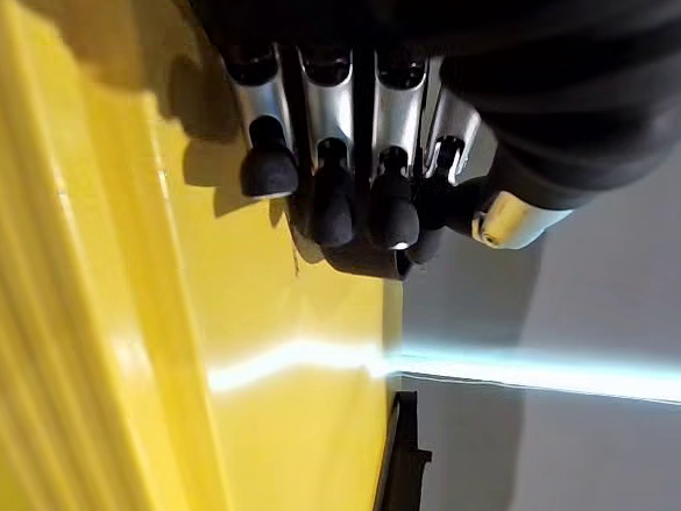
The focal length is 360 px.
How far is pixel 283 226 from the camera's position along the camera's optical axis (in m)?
0.147

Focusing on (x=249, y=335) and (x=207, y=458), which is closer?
(x=207, y=458)

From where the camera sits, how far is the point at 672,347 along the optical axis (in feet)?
2.432

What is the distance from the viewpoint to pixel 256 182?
102mm

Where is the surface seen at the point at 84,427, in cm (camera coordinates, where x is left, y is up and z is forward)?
(4.4, -3.0, 6.4)

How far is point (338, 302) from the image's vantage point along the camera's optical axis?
21.5 centimetres

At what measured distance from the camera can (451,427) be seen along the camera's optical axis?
0.916 metres

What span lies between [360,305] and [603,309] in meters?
0.744

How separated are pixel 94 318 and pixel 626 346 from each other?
98.7 cm

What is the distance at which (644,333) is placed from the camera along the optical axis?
74.8 centimetres

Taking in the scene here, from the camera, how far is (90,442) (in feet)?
0.211

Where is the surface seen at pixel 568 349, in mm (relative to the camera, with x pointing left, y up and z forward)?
(-518, -214, 794)

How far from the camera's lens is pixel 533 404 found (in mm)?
849

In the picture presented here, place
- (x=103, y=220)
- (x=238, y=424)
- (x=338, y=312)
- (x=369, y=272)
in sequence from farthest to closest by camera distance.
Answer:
1. (x=338, y=312)
2. (x=369, y=272)
3. (x=238, y=424)
4. (x=103, y=220)

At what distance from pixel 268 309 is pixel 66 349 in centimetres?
8.4

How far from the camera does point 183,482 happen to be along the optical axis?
0.082m

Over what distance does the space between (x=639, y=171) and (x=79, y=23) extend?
0.372 ft

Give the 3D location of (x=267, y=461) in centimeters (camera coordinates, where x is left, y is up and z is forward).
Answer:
(3.0, -8.4, 14.6)

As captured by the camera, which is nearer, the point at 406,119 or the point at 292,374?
the point at 406,119

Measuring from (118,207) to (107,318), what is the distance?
2.3 centimetres

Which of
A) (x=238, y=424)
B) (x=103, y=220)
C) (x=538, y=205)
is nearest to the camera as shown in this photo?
(x=103, y=220)

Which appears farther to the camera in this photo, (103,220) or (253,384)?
(253,384)
